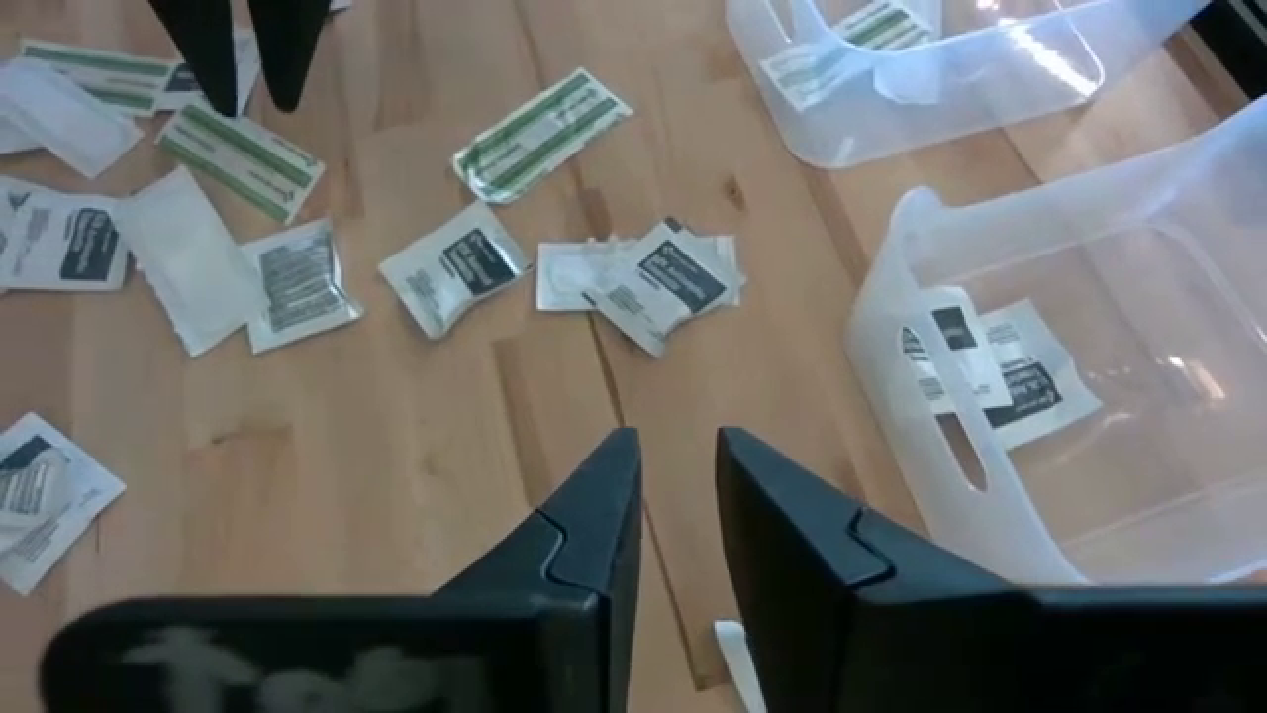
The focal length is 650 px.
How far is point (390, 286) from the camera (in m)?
0.292
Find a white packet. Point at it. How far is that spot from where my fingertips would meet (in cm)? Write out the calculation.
Where the fingertips would meet: at (692, 463), depth ≈ 10.9 cm
White packet: at (464, 260), depth ≈ 29.4 cm
Forward = object depth - fingertip depth = 29.4 - 10.9 = 18.5 cm
Right of the fingertips ≈ -8.6 cm
Down from the fingertips ≈ -6.1 cm
Distance = √(forward² + right² + down²) = √(18.5² + (-8.6)² + (-6.1)²) = 21.3 cm
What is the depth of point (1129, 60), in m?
0.321
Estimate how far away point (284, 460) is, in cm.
26.3
